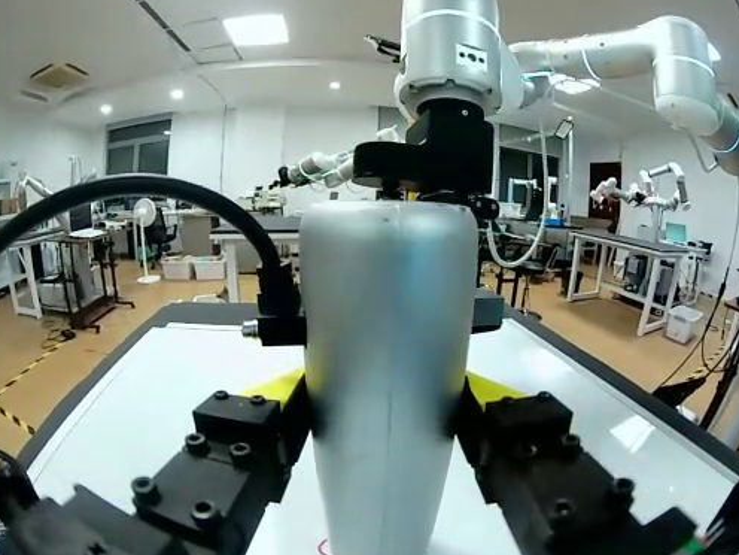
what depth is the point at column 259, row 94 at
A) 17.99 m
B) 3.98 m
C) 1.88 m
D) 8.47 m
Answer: B)
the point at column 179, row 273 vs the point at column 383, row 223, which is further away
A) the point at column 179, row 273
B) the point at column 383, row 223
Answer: A)
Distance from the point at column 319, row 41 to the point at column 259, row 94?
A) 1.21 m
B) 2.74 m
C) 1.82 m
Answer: C)
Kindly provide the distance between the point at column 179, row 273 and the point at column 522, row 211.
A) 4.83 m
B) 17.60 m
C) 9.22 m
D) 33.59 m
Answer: A)
